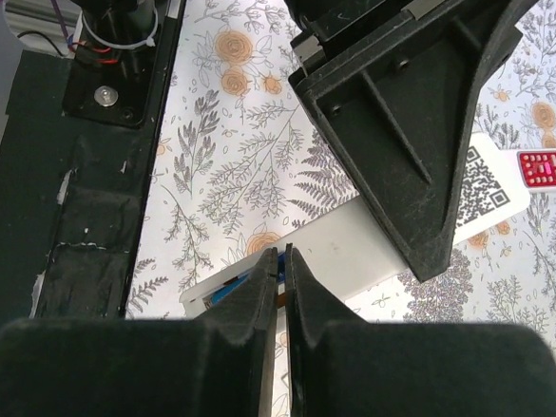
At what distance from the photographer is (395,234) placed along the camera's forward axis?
13.7 centimetres

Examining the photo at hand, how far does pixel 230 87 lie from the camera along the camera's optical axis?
0.377m

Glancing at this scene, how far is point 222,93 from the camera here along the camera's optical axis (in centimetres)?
37.4

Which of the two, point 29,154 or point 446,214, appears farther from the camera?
point 29,154

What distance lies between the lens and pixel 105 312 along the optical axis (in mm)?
310

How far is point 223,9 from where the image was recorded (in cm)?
39.5

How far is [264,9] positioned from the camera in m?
0.407

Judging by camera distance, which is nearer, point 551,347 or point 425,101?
point 551,347

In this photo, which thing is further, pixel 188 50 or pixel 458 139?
pixel 188 50

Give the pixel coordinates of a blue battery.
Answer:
[226,293]

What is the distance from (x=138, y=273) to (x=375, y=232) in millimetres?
239

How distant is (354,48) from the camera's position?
0.134m

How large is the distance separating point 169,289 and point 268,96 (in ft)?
0.697

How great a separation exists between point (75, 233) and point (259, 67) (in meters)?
0.238

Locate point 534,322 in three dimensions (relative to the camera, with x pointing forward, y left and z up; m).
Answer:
(0.403, -0.284, -0.126)

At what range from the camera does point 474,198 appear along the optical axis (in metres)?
0.137

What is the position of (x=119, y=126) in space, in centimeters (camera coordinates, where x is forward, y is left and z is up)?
(34.5, 14.6, 7.5)

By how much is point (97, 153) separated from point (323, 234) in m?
0.263
